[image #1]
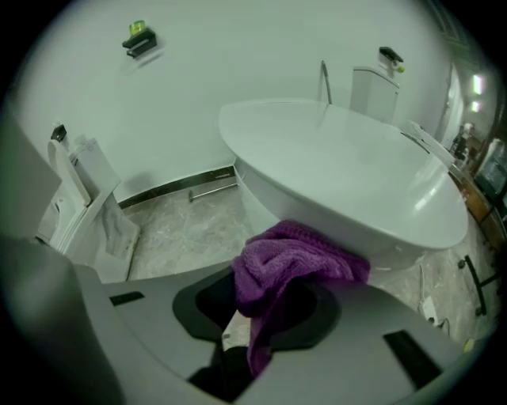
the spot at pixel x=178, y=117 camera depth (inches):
23.1
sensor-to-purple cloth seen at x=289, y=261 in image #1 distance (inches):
3.1
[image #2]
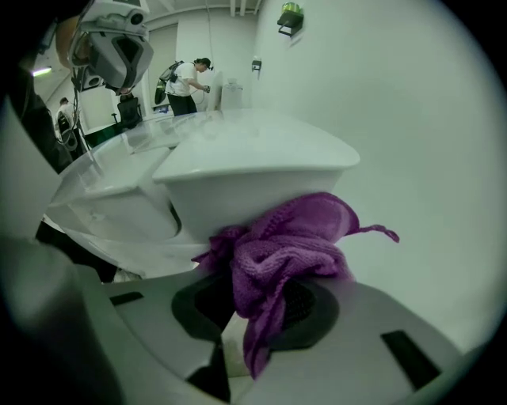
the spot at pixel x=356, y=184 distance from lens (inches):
10.2
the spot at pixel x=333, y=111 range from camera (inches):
11.4
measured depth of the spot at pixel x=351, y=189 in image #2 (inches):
10.9
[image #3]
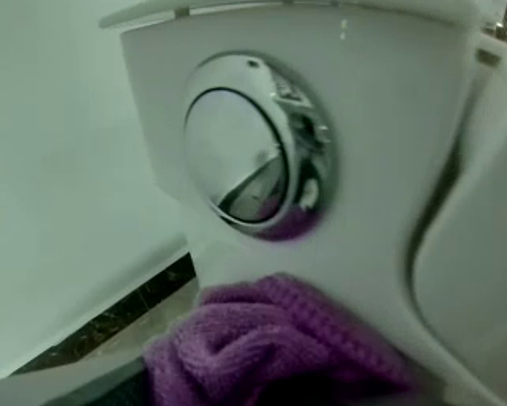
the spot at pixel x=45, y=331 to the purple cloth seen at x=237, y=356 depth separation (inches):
8.4
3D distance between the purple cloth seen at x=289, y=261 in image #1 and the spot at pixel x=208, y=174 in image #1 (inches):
38.2
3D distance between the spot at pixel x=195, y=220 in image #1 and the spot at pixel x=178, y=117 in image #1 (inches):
26.4
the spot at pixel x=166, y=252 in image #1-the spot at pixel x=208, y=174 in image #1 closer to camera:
spot at pixel x=166, y=252 in image #1
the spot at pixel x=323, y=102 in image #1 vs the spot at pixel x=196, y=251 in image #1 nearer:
spot at pixel x=196, y=251 in image #1
